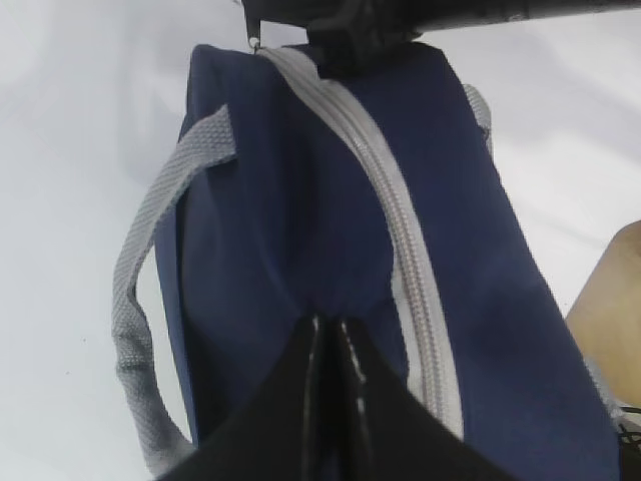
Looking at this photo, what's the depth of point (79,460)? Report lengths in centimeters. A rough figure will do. 34 centimeters, roughly.
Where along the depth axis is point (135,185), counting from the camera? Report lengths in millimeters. About 356 millimeters from the camera.
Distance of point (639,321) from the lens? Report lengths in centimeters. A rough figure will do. 142 centimeters from the camera.
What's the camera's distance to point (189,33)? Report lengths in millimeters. Roughly 389 millimeters.
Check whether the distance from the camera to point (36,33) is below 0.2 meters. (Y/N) N.
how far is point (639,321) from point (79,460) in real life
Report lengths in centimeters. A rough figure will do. Around 153 centimeters, point to point.
